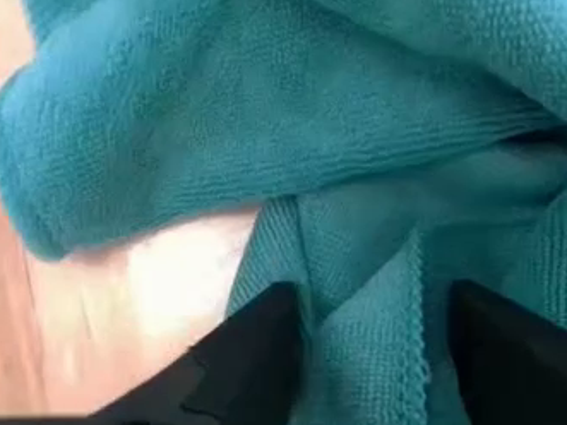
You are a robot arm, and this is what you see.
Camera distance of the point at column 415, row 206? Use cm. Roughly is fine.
11 cm
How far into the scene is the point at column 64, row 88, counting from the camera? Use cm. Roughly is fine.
11 cm
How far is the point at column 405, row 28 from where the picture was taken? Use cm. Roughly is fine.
10 cm
